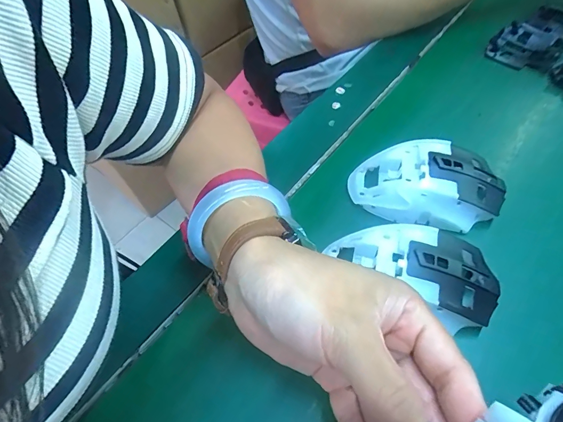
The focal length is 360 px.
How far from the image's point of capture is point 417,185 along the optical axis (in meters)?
0.27

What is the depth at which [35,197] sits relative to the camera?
0.16m

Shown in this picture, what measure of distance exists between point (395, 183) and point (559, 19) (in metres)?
0.29

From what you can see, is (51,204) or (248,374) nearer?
(51,204)

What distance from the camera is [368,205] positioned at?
29.0 cm

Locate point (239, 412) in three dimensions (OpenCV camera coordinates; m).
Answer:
(-0.029, 0.139, 0.249)

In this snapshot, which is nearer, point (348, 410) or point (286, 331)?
point (286, 331)

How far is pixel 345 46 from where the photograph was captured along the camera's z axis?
1.369 ft

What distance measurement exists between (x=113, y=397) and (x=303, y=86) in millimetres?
537

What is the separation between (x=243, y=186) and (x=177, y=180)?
0.08 meters

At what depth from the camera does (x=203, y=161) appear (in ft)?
0.90

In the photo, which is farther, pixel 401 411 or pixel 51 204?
pixel 51 204

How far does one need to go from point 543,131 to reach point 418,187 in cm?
22.3

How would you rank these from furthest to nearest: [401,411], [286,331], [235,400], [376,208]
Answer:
[376,208] > [235,400] > [286,331] > [401,411]

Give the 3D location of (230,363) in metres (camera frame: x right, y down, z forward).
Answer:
(-0.037, 0.110, 0.261)

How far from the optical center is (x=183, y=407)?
9.85 inches

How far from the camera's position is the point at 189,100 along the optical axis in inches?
10.34

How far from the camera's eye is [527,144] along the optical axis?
41.0 cm

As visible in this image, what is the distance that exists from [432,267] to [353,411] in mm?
102

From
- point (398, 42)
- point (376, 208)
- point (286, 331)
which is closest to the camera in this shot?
point (286, 331)

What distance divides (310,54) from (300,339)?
21.28 inches

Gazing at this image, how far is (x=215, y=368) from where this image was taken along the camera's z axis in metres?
0.26

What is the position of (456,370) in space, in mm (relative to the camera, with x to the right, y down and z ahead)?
(72, 66, 148)
